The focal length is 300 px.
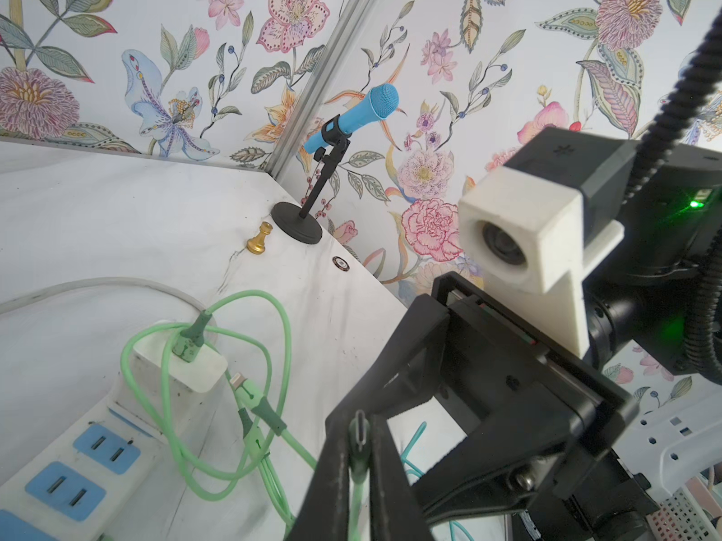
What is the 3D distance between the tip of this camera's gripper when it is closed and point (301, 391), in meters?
0.26

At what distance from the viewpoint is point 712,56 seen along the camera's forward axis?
77 mm

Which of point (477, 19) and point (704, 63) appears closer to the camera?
point (704, 63)

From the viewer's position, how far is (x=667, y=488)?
308 mm

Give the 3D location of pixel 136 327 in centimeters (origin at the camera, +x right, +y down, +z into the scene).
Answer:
(-20.4, 4.8, 27.7)

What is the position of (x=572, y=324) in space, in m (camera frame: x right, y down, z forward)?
(0.081, 0.019, 0.117)

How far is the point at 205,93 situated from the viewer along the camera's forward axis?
0.53 meters

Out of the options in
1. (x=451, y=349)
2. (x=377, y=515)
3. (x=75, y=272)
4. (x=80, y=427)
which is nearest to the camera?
(x=377, y=515)

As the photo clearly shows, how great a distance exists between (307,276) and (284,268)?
42 millimetres

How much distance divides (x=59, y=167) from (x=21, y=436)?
299mm

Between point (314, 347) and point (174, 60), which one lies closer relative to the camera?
point (314, 347)

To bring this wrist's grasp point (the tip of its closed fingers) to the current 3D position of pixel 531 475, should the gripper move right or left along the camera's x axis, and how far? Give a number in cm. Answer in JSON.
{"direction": "right", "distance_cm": 6.1}

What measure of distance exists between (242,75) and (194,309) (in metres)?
0.45

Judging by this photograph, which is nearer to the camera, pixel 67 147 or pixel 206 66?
pixel 67 147

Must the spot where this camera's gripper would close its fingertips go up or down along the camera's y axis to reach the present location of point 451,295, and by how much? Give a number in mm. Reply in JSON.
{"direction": "up", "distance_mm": 36}

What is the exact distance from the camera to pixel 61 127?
0.40 meters

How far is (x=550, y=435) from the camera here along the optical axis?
105 mm

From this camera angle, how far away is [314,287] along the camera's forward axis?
0.50m

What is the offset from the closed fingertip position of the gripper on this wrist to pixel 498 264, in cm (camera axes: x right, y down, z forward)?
(4.8, -5.0, 0.9)

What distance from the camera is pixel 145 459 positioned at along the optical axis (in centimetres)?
19.3

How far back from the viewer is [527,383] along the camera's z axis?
0.400 ft

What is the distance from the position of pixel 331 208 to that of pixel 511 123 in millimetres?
439

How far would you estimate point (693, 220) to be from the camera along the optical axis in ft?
0.42

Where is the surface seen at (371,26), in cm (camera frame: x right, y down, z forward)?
(2.3, -51.0, 66.7)

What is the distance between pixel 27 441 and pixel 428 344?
248 millimetres

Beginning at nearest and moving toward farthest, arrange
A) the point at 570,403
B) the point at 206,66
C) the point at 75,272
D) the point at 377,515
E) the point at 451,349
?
the point at 377,515, the point at 570,403, the point at 451,349, the point at 75,272, the point at 206,66

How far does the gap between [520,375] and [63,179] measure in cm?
47.7
